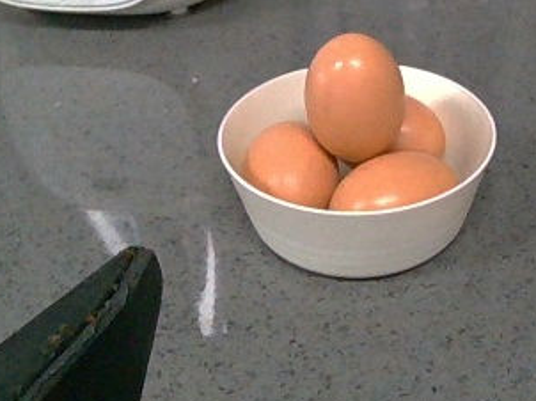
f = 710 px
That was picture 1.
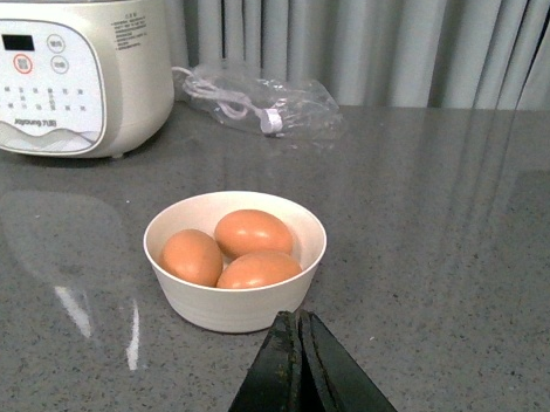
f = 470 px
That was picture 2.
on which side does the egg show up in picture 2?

Left

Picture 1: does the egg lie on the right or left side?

Right

